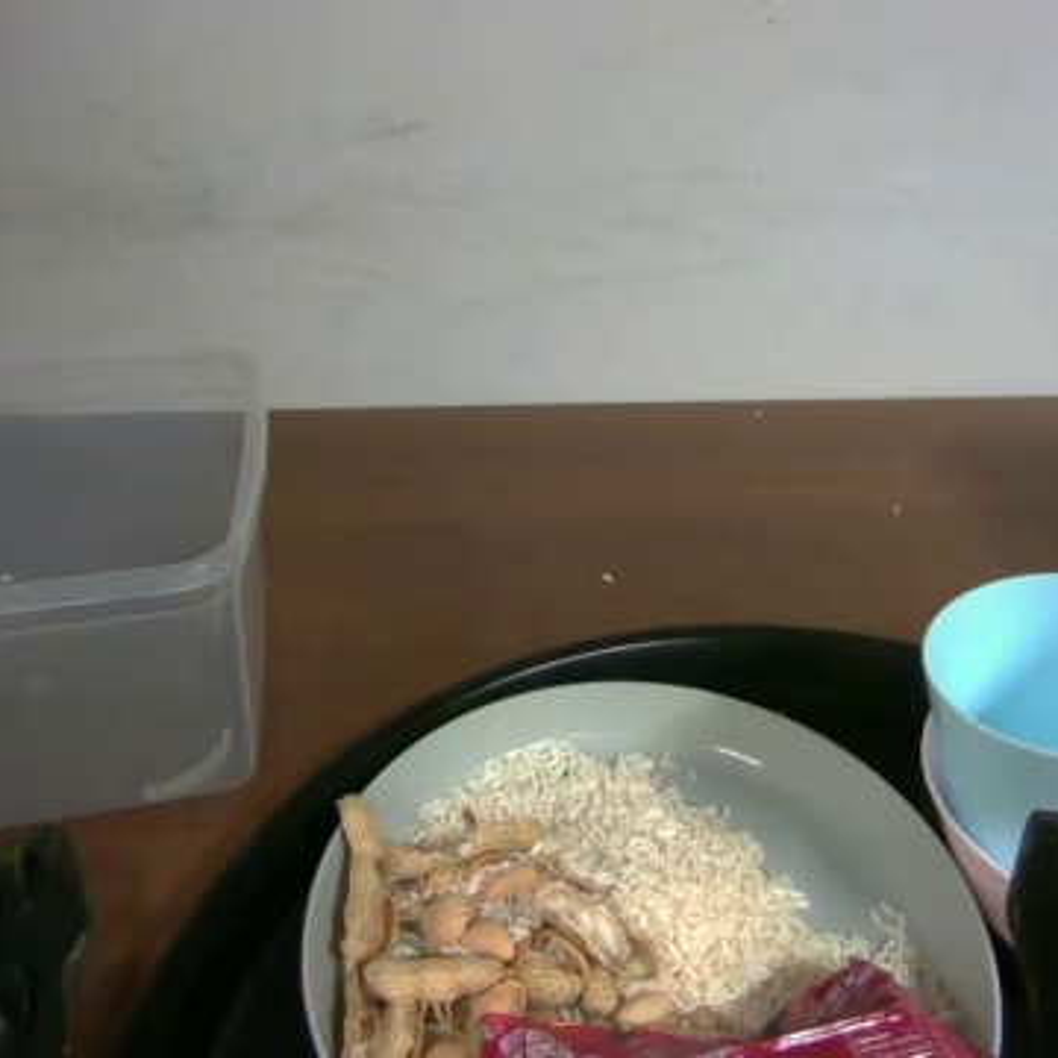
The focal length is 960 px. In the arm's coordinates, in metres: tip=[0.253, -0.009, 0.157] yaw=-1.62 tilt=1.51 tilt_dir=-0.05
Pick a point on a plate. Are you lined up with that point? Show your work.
Plate: pixel (844, 839)
Spot straight below the gripper: below the image
Offset right in the image ≈ 0.093 m
Offset up in the image ≈ 0.145 m
Image right, in the arm's axes = (cos(yaw), sin(yaw)) = (cos(-1.62), sin(-1.62)) = (-0.049, -0.999)
Image up, in the arm's axes = (-sin(yaw), cos(yaw)) = (0.999, -0.049)
Move = offset right × image right + offset up × image up = 0.093 × (-0.049, -0.999) + 0.145 × (0.999, -0.049) = (0.140, -0.100) m
Target = tip + move = (0.253, -0.009) + (0.140, -0.100) = (0.393, -0.109) m
Length of the move = √(0.140² + (-0.100)²) = 0.172 m
Lined up (within 0.02 m)? 0.172 ≥ 0.02, so no
